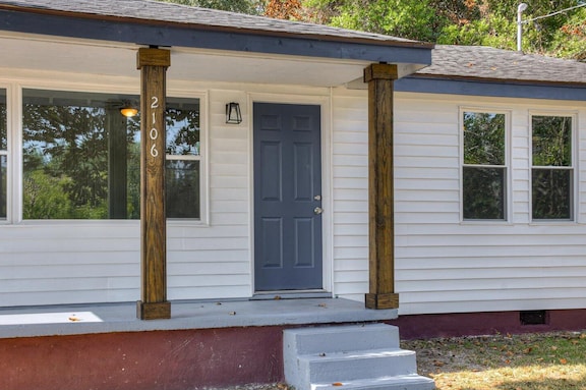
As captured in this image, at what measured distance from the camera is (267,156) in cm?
753

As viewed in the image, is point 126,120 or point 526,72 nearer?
point 126,120

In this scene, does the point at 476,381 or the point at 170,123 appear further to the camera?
the point at 170,123

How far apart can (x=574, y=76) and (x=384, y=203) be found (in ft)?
12.8

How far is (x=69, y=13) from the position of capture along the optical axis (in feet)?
17.5

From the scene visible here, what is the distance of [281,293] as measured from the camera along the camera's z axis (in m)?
7.42

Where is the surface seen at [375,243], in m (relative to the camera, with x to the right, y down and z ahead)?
(0.78, 0.46, 6.32)

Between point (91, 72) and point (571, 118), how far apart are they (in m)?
5.93

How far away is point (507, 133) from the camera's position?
841 cm

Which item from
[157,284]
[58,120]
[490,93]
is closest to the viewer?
[157,284]

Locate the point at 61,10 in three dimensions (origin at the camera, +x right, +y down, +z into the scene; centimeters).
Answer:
(-182, -144, 532)

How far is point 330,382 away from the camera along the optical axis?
219 inches

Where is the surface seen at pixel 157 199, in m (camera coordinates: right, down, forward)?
(-1.14, 0.03, 5.67)

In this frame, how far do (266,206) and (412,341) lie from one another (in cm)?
237

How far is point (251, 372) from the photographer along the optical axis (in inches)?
236

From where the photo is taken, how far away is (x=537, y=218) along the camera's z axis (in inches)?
335

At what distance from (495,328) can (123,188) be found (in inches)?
188

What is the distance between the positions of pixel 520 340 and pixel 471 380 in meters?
2.16

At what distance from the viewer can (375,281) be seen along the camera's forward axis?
6316 millimetres

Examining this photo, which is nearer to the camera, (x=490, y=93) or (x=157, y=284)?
(x=157, y=284)

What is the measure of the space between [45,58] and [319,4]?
58.9 ft

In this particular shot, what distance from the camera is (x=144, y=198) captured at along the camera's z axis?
5652mm

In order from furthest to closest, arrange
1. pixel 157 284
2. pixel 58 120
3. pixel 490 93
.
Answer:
pixel 490 93, pixel 58 120, pixel 157 284
